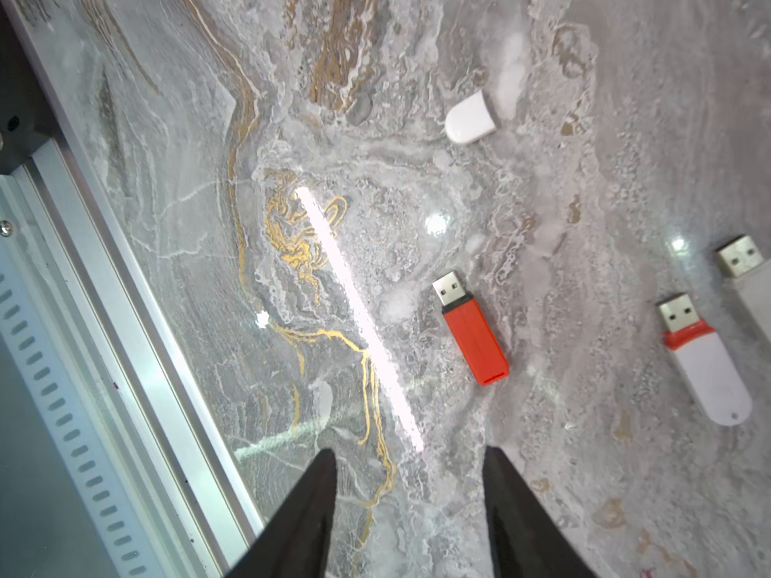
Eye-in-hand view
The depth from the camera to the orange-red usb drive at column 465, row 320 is 153 mm.
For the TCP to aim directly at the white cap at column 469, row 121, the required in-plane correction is 26 mm right and 84 mm up.
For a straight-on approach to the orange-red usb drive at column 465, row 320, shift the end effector 27 mm right and 5 mm up.
